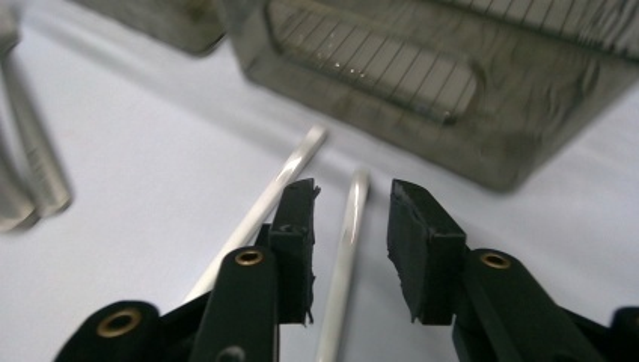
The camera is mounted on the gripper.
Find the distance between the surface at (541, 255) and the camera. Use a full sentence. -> Along the camera's viewing axis, the surface at (541, 255) is 13.1 cm out.
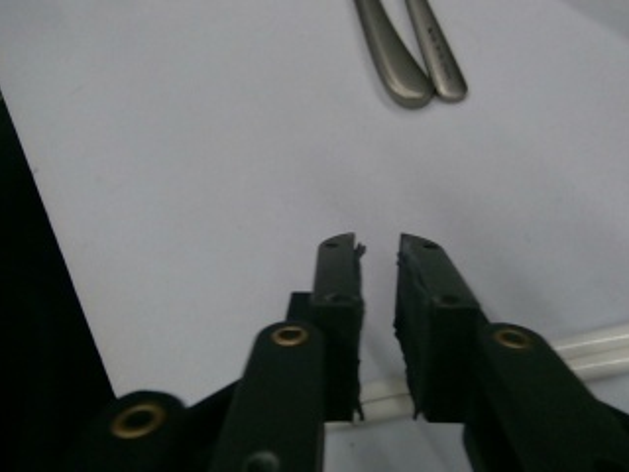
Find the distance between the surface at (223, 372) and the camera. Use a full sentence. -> Along the camera's viewing axis, the surface at (223, 372) is 12.8 cm out.
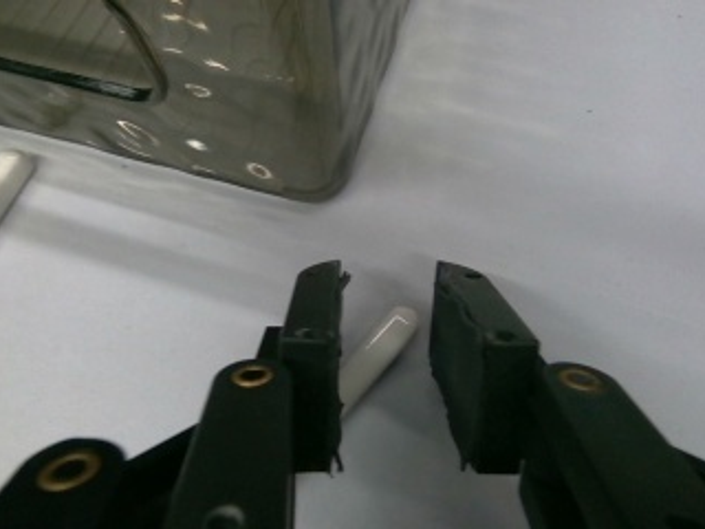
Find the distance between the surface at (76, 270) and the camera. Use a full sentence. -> Along the camera's viewing axis, the surface at (76, 270) is 12.3 cm out.
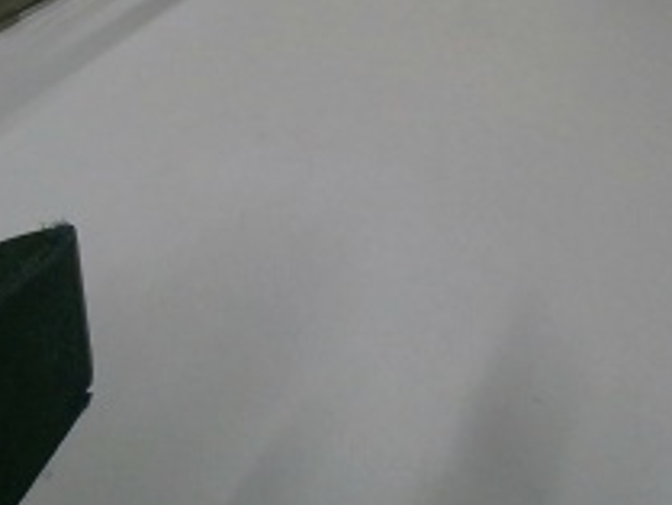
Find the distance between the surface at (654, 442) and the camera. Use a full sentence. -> Along the camera's viewing axis, the surface at (654, 442) is 15.5 cm out.
